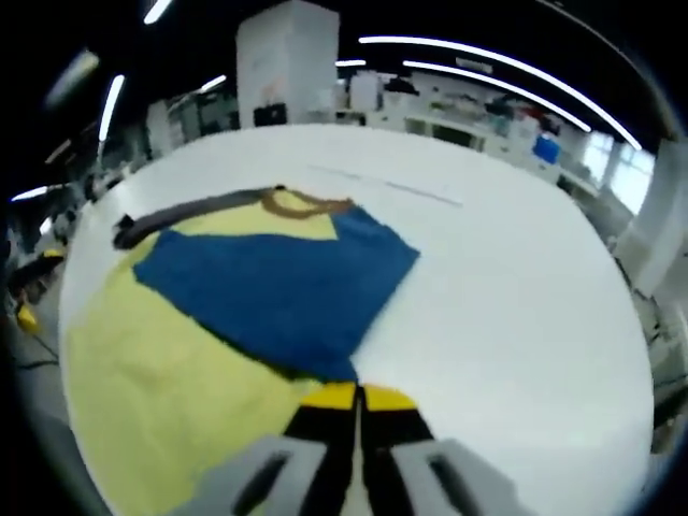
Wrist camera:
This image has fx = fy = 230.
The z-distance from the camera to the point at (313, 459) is five centimetres.
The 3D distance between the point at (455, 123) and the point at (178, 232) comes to two hundred forty-seven centimetres.
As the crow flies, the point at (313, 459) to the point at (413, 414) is five centimetres.
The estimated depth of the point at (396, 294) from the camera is nineteen centimetres.
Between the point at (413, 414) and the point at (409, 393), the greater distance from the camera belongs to the point at (409, 393).
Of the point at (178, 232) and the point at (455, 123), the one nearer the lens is the point at (178, 232).
